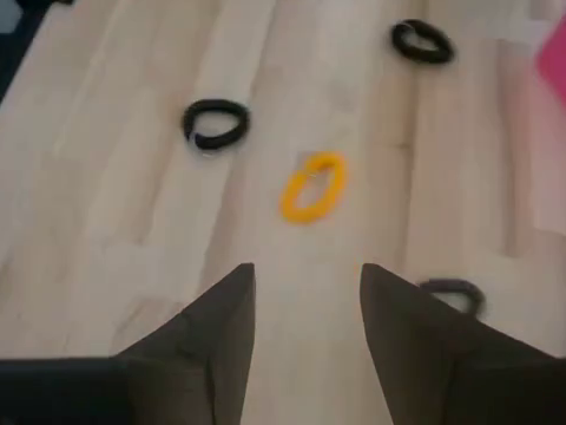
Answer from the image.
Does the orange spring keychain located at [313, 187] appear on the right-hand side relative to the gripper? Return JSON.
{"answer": true}

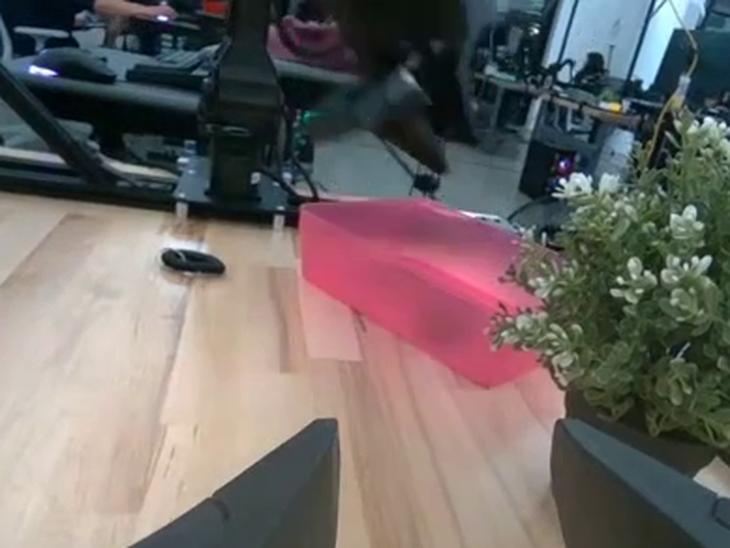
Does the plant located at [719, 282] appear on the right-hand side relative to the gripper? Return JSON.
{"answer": true}

